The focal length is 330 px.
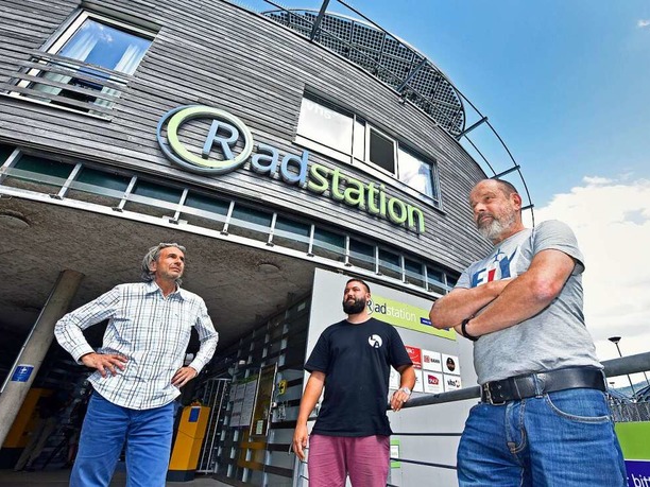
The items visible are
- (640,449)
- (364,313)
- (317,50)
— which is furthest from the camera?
(317,50)

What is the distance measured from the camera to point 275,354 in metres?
6.52

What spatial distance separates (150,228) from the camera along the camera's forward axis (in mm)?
4968

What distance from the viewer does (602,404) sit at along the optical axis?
94 cm

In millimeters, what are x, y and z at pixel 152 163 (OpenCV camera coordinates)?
(-2645, -1223, 5077)

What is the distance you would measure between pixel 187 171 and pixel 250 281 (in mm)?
2323

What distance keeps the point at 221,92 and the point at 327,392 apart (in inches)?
230

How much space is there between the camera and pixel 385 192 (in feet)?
22.9

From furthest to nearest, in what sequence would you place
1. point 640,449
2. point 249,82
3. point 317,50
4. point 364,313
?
point 317,50 > point 249,82 > point 364,313 > point 640,449

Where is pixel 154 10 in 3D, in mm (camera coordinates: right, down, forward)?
(-3410, -4677, 6625)

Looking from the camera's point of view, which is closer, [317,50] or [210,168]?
[210,168]

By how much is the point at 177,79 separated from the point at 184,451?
6.99 m

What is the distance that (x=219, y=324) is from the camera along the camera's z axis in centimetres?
837

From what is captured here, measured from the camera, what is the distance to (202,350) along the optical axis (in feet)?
7.54

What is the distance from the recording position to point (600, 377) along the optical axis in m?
1.00

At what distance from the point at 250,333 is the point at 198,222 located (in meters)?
4.25

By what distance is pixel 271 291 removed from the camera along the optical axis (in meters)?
6.69

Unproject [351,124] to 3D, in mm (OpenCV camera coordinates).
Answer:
(597, -2732, 7628)

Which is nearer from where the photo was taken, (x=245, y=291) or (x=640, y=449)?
(x=640, y=449)

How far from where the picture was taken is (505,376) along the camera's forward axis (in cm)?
109

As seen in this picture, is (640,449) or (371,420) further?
(371,420)

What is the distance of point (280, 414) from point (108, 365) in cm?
427

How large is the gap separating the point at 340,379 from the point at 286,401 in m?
4.00
